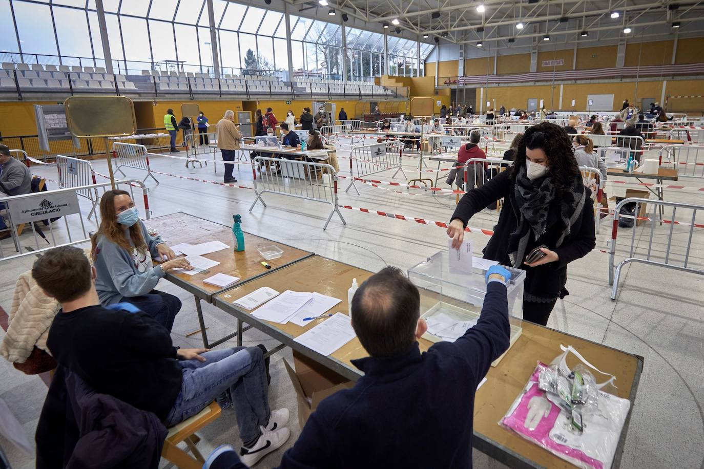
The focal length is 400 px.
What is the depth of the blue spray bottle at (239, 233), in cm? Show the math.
Opposite edges: (235, 214), (240, 251)
Real span ≈ 32.0 cm
Span in pixels = sqrt((240 - 235)^2 + (251 - 214)^2) = 37 px
Depth = focal length * real span / span in pixels = 400 * 32.0 / 37 = 345.9 cm
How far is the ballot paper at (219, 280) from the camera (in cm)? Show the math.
Opposite edges: (203, 281), (239, 279)
Real span ≈ 26.2 cm
Span in pixels = sqrt((239 - 203)^2 + (281 - 279)^2) = 36 px
Depth = focal length * real span / span in pixels = 400 * 26.2 / 36 = 291.1 cm
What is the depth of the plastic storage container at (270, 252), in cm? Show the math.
Opposite edges: (260, 255), (282, 250)
Real span ≈ 19.8 cm
Span in pixels = sqrt((282 - 260)^2 + (255 - 250)^2) = 23 px
Depth = focal length * real span / span in pixels = 400 * 19.8 / 23 = 344.3 cm
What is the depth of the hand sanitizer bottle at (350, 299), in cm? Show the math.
Opposite edges: (356, 278), (347, 314)
Real span ≈ 21.5 cm
Span in pixels = sqrt((356 - 347)^2 + (314 - 278)^2) = 37 px
Depth = focal length * real span / span in pixels = 400 * 21.5 / 37 = 232.4 cm
